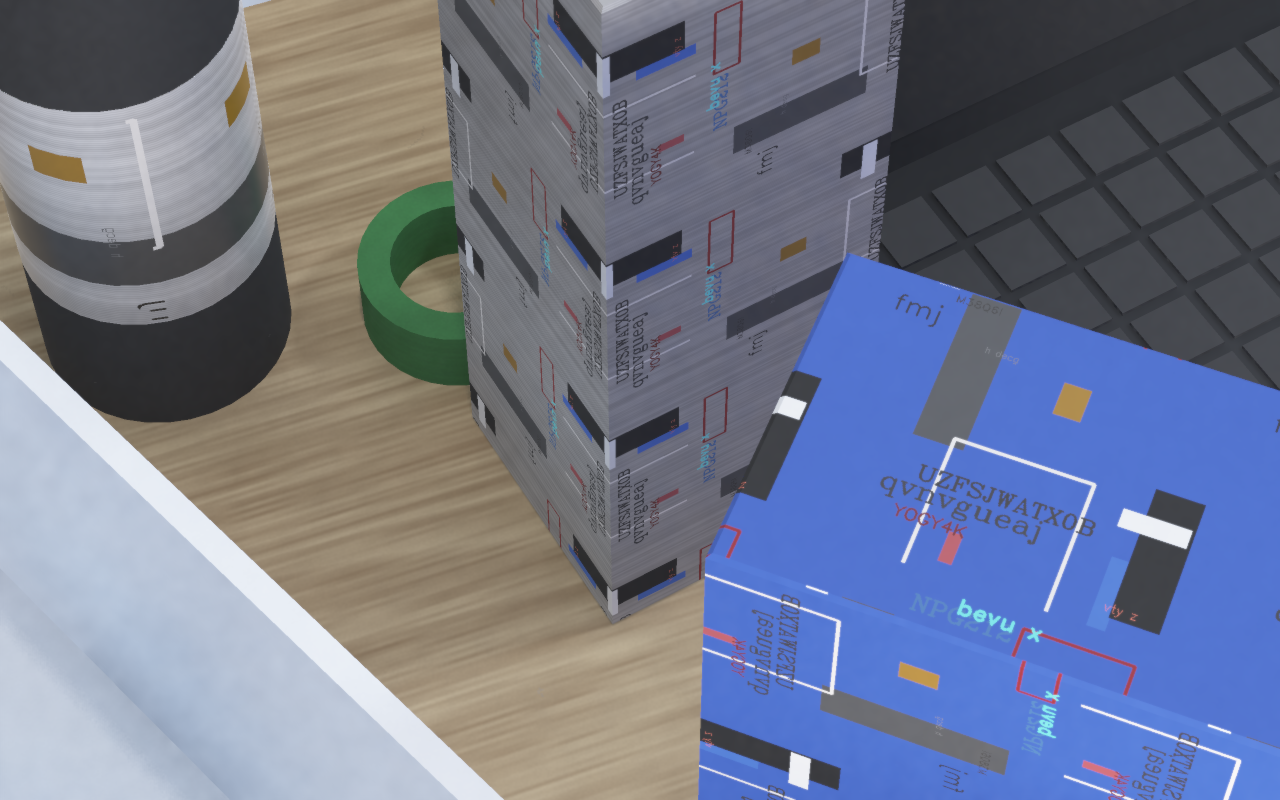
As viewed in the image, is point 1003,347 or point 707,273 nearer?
point 1003,347

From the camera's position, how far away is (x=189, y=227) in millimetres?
673

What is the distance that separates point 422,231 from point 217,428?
0.07 m

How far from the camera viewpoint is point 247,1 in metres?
1.70

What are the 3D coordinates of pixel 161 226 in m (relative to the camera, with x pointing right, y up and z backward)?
(-0.104, 0.038, -0.669)

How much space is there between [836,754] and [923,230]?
28.1cm

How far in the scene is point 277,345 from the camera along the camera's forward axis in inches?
28.95

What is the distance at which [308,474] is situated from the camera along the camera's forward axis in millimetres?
720

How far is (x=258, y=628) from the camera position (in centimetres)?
56.9

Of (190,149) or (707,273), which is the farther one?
(190,149)

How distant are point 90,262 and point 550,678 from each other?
13.8 cm

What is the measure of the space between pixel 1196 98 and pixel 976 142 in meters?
0.06

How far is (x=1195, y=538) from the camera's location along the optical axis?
0.45 m

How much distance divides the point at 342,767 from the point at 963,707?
166 mm

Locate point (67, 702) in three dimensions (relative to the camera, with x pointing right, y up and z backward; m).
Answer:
(-0.128, -0.067, -0.683)

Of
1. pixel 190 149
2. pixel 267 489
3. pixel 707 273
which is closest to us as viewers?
pixel 707 273

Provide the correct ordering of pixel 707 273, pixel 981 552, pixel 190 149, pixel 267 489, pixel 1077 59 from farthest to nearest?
pixel 1077 59 > pixel 267 489 > pixel 190 149 > pixel 707 273 > pixel 981 552

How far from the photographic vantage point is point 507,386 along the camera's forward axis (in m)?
0.69

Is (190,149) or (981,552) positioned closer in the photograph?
(981,552)

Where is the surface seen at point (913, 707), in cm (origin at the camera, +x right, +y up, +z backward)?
(4.1, -4.6, -46.2)

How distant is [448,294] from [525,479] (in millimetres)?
63

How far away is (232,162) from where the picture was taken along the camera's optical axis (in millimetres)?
671

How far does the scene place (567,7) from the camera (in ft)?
1.77
